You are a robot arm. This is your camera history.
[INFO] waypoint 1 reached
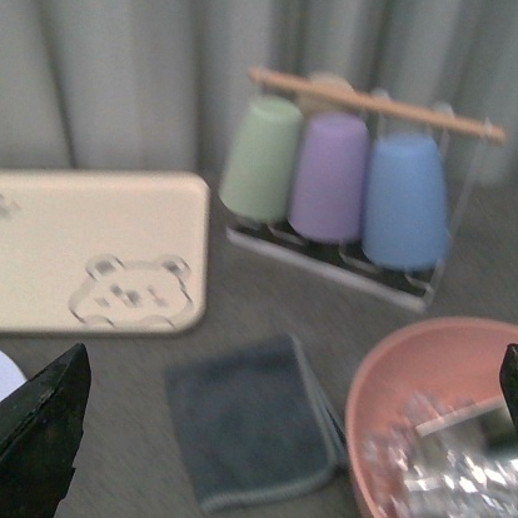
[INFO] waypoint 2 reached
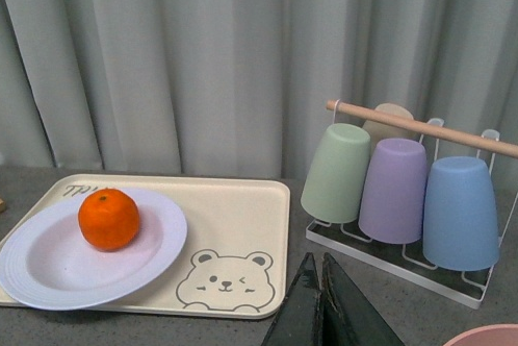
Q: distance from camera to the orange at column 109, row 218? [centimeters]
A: 50.6 cm.
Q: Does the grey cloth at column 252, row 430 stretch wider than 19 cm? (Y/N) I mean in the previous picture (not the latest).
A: N.
